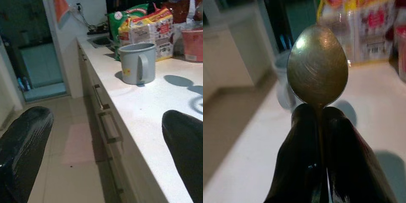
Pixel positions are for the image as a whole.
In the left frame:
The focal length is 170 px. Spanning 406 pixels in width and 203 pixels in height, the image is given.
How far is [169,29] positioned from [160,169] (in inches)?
17.45

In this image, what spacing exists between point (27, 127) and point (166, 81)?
14.62 inches

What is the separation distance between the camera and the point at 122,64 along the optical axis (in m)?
0.409

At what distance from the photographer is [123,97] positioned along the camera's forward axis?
0.358 metres

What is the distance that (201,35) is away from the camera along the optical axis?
43.4 centimetres

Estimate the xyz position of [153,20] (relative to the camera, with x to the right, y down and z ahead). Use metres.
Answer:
(0.146, -0.228, 0.495)

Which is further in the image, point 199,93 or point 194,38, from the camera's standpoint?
point 194,38

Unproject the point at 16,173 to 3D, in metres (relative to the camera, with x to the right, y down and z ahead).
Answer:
(-0.030, 0.025, 0.060)

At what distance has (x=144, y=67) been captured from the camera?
372 millimetres

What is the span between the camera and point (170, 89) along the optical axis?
352 millimetres

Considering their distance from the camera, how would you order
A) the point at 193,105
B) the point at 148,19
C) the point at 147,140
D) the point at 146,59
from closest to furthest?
the point at 147,140
the point at 193,105
the point at 146,59
the point at 148,19

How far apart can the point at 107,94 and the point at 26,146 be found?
342 mm

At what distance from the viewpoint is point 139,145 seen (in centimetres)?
22.5

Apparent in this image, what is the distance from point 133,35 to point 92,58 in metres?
0.265

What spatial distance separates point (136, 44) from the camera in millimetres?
428

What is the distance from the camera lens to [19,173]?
2.43 inches

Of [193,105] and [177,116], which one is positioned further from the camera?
[193,105]
